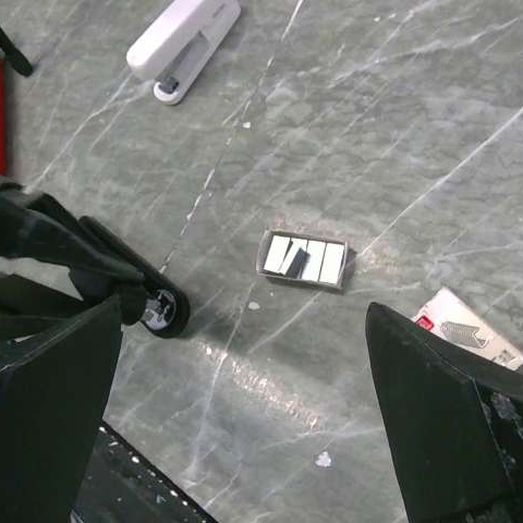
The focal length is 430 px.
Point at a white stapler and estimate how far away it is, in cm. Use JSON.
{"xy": [175, 48], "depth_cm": 33.6}
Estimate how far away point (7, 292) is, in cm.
20.0
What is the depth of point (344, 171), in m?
0.295
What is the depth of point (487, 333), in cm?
22.4
